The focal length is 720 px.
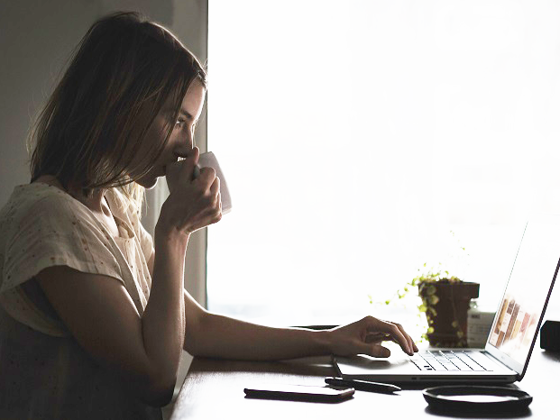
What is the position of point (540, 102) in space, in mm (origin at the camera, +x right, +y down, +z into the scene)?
(836, -346, 2312)

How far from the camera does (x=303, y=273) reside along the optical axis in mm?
2306

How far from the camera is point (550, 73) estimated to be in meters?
2.31

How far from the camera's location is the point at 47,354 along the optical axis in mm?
1164

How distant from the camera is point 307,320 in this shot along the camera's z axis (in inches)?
90.4

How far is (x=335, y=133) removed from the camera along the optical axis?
2.27 meters

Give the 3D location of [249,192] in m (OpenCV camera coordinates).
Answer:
(-0.10, -0.05, 2.27)

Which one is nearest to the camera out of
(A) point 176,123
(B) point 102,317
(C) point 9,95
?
(B) point 102,317

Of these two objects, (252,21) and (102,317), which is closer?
(102,317)

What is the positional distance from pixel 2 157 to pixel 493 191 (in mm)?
1507

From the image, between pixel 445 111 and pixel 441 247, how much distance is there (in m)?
0.43

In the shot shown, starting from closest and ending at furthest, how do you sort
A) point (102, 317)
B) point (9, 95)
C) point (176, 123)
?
point (102, 317) < point (176, 123) < point (9, 95)

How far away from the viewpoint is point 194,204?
124cm

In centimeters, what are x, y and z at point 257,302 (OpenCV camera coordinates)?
(-7, 29, 231)

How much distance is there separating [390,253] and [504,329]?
0.92m

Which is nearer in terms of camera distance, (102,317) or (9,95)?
(102,317)

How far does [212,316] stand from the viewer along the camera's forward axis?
1482mm

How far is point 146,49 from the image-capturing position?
4.19ft

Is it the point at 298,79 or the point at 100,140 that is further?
the point at 298,79

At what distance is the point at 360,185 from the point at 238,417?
1.44 metres

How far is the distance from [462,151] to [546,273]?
115 centimetres

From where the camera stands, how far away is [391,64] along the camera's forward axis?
88.8 inches

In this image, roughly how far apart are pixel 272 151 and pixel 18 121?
755 mm
